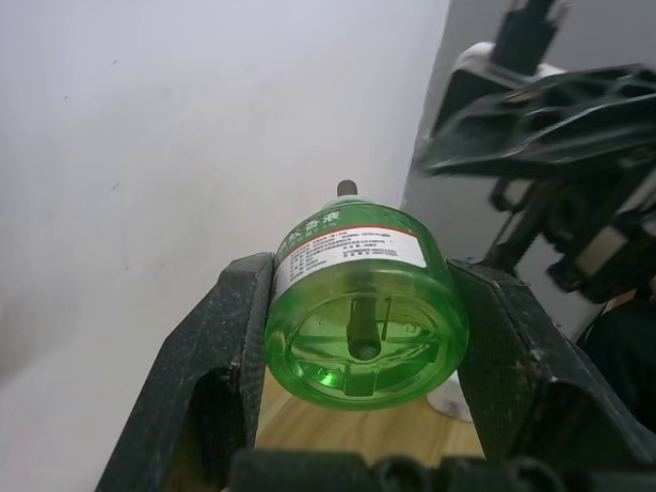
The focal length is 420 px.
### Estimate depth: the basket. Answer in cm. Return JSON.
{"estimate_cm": null}

